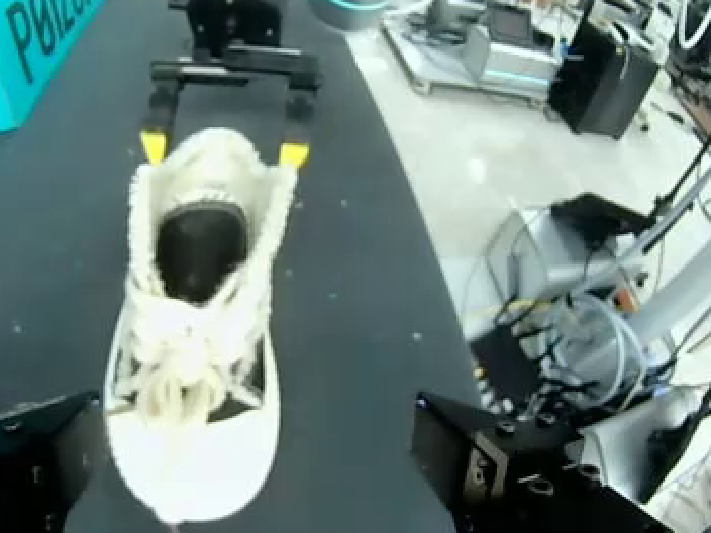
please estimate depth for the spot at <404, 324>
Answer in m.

0.298 m.

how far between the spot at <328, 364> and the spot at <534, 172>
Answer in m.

1.647 m.

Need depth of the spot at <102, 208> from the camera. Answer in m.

0.302 m.

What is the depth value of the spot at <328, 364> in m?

0.270 m.

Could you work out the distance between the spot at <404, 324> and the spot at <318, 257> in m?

0.080 m.

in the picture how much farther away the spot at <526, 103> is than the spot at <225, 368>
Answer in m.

1.800 m.

